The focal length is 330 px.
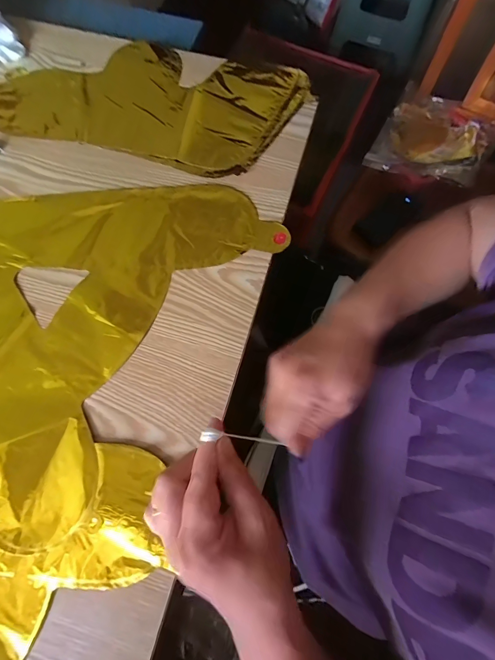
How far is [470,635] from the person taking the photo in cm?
18.0

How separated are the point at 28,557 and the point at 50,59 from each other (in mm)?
612

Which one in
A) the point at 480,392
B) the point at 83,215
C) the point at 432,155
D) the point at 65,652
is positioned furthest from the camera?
the point at 432,155

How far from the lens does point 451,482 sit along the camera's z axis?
217 mm

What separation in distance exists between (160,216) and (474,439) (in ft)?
1.171

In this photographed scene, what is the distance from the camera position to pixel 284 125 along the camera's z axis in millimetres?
415

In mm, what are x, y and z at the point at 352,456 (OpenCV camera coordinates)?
(100, 118, 318)

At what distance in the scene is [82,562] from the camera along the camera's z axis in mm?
285

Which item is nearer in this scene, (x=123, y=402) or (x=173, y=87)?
(x=123, y=402)

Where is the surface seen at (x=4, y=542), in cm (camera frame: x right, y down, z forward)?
(-20.6, 18.0, 29.3)

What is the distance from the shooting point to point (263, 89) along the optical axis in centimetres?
42.9

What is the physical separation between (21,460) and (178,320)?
0.189 meters

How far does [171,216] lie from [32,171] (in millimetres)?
191

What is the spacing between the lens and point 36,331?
346 millimetres

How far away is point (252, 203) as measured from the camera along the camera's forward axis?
1.251 ft

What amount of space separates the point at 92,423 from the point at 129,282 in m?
0.146

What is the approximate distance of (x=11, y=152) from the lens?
0.410 metres

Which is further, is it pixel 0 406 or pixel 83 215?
pixel 83 215

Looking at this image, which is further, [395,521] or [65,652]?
[65,652]

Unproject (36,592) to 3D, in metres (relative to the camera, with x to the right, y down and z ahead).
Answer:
(-0.171, 0.213, 0.282)

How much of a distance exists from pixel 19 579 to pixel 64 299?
24.9 cm

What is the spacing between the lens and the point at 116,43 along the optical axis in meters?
0.461

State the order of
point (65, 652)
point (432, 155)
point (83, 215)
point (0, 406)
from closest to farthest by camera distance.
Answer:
1. point (65, 652)
2. point (0, 406)
3. point (83, 215)
4. point (432, 155)
